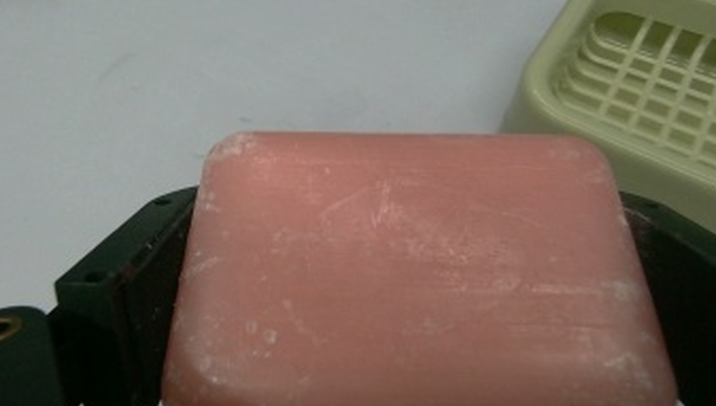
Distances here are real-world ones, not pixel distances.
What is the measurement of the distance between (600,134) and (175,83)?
16.1 centimetres

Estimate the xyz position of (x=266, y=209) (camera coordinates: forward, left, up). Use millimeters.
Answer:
(76, 15, -1)

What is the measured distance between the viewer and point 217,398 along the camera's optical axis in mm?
61

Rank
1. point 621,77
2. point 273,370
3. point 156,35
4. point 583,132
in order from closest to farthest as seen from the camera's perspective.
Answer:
1. point 273,370
2. point 583,132
3. point 621,77
4. point 156,35

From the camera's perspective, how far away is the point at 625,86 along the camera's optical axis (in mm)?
155

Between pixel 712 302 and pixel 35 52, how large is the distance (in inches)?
10.24

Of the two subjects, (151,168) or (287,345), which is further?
(151,168)

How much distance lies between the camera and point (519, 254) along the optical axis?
0.233 feet

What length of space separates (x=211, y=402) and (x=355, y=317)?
22 mm

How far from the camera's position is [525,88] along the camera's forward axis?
0.137m

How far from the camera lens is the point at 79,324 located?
6.4 cm

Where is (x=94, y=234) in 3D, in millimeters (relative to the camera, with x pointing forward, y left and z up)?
(159, 91, -11)

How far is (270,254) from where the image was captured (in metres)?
0.071

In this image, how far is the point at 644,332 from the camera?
0.065 metres

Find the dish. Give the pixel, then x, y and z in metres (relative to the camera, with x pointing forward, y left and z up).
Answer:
(687, 79), at (0.154, -0.112, 0.042)

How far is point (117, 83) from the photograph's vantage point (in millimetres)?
196

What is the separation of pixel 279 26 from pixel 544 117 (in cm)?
12.8

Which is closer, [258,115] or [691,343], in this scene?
[691,343]
